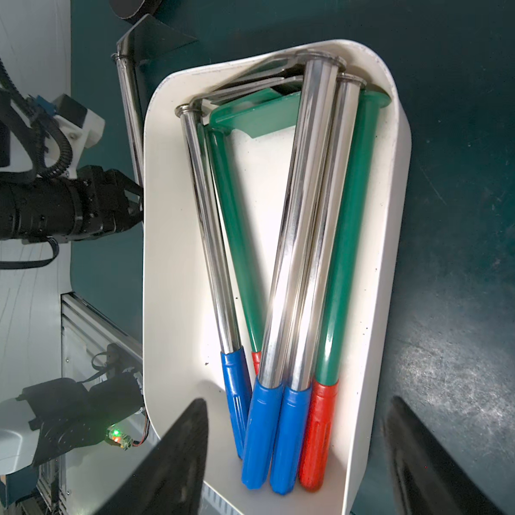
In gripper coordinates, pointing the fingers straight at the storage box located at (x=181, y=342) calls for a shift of 137 millimeters to the left and 171 millimeters down.
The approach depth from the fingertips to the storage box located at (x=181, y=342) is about 218 millimeters.
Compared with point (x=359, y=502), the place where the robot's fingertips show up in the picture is higher.
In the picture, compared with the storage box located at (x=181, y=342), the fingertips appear lower.
